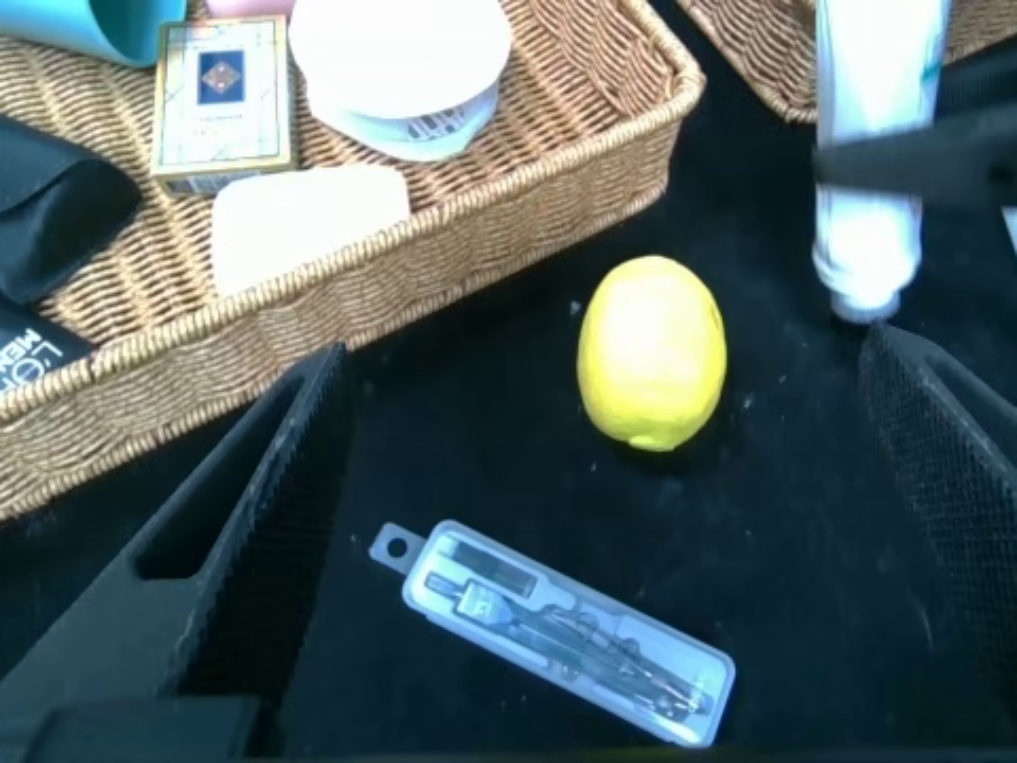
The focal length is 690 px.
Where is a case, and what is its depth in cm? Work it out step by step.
Pixel: (549, 632)
Edge pixels: (416, 560), (722, 710)
Size in pixels = √((722 - 416)² + (710 - 560)²) = 341 px
Physical size ≈ 12.6 cm
Distance = focal length · physical size / size in pixels = 690 · 12.6 / 341 = 25.5 cm
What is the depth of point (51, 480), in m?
0.263
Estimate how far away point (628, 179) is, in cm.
32.1
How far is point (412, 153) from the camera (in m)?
0.340
